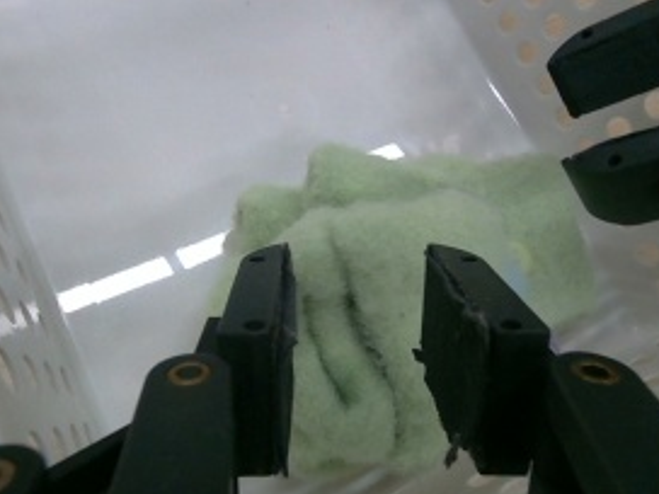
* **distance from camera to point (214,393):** 6.0cm
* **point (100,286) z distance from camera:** 16.0cm
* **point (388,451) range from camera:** 11.6cm
